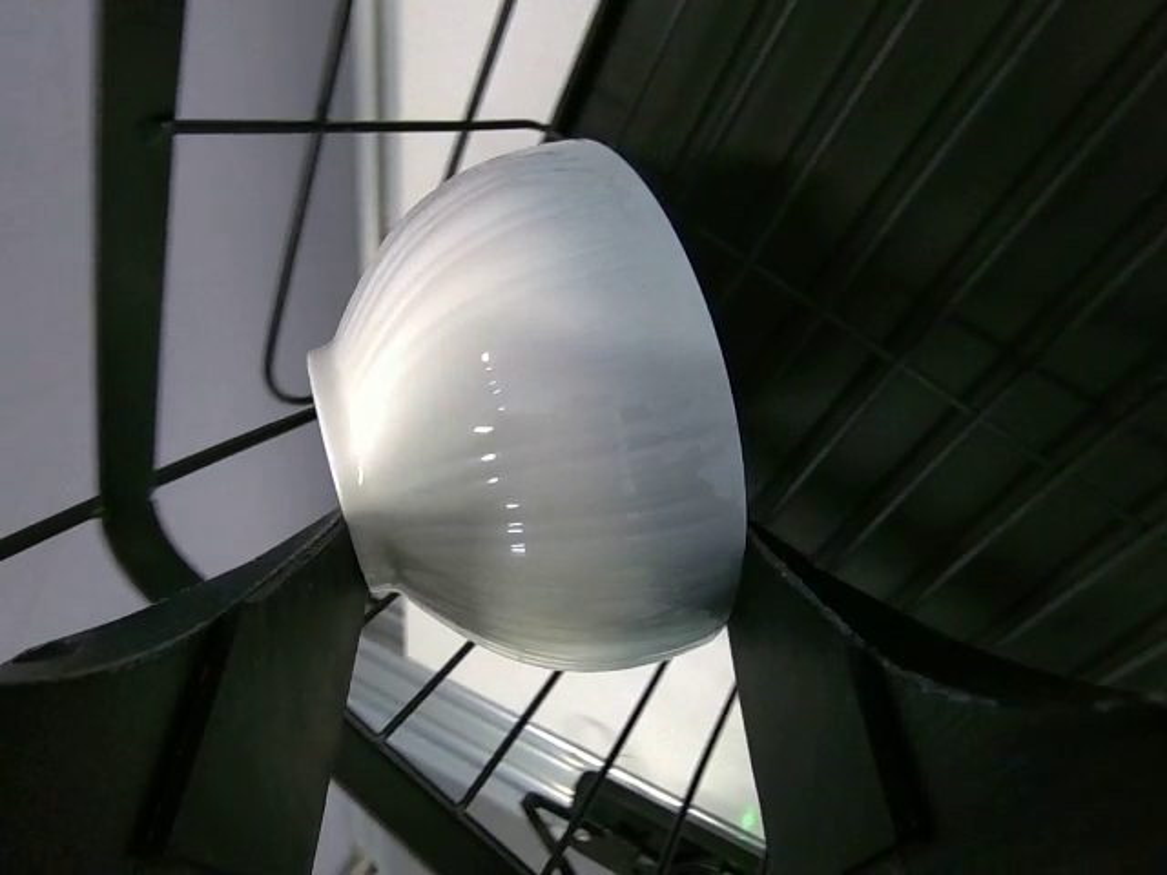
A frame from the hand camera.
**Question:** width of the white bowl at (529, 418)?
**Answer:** It's about 71 millimetres across.

